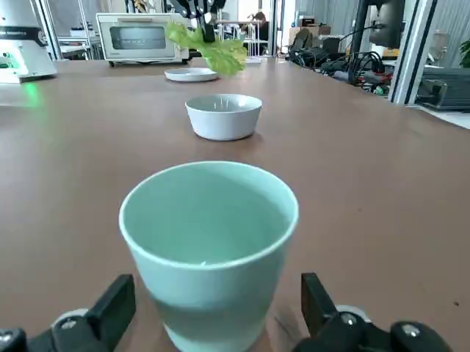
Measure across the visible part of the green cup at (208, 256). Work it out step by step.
True size ≈ 6.0 cm
Edge pixels: (132, 256), (284, 256)
Size in the image = 284 - 132 = 152 px
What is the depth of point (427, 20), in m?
0.526
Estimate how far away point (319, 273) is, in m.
0.198
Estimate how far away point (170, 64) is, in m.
1.256
